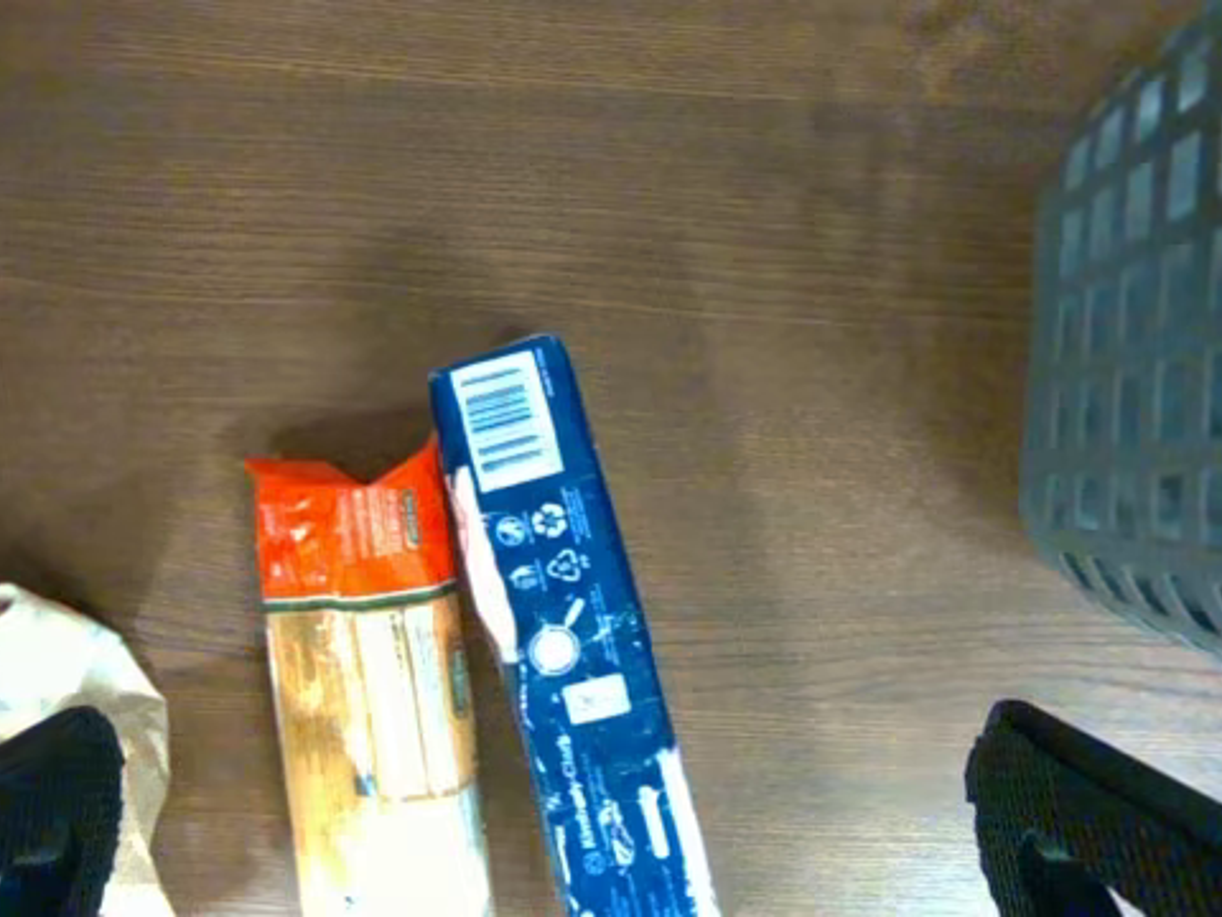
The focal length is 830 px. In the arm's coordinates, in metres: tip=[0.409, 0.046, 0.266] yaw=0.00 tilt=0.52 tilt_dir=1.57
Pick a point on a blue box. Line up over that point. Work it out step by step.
Blue box: pixel (546, 559)
Where the gripper would land: (568, 591)
Gap right in the image ~ -0.008 m
Gap up in the image ~ 0.012 m
Image right, in the arm's axes = (cos(yaw), sin(yaw)) = (cos(0.00), sin(0.00)) = (1.000, 0.000)
Image up, in the arm's axes = (-sin(yaw), cos(yaw)) = (0.000, 1.000)
Move = gap right * image right + gap up * image up = -0.008 * (1.000, 0.000) + 0.012 * (0.000, 1.000) = (-0.008, 0.012) m
Target = tip + move = (0.409, 0.046) + (-0.008, 0.012) = (0.401, 0.058) m
Length of the move = sqrt((-0.008)**2 + 0.012**2) = 0.014 m
Already lined up (within 0.02 m)? 0.014 < 0.02, so yes
